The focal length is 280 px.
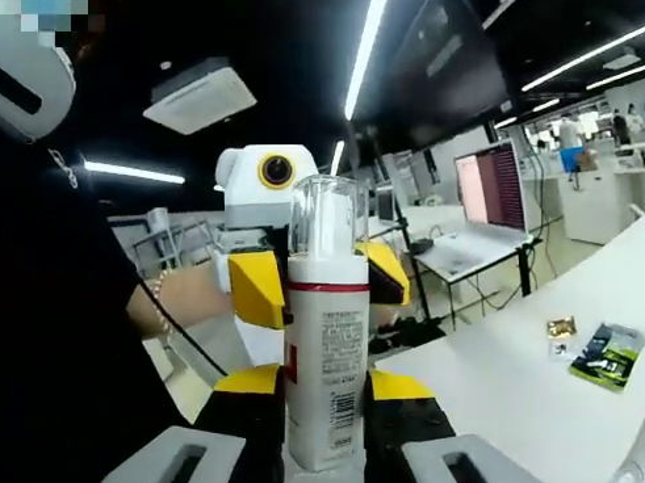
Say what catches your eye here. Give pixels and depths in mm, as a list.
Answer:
- white pump bottle [326,347]: 88 mm

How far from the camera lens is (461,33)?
41.5 centimetres

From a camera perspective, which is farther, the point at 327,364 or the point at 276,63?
the point at 276,63

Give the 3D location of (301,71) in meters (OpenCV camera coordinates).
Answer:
(-0.258, -2.043, 2.880)

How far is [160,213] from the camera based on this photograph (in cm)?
537.8

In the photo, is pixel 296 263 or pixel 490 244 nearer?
pixel 296 263

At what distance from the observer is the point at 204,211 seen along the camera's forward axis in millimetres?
6226

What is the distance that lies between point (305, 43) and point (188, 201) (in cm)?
495.7

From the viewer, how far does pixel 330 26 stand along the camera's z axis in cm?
216.0

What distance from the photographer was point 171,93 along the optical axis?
6.577 ft

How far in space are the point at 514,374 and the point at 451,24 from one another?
0.717m

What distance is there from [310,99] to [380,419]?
418.8 centimetres

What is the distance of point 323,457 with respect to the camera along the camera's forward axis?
0.092 m

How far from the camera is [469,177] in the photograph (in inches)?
30.68

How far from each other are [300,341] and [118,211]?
6.436 metres

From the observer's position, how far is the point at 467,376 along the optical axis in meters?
0.400

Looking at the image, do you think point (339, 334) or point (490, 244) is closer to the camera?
point (339, 334)

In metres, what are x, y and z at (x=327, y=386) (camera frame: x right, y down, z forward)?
(0.002, 0.051, 0.089)
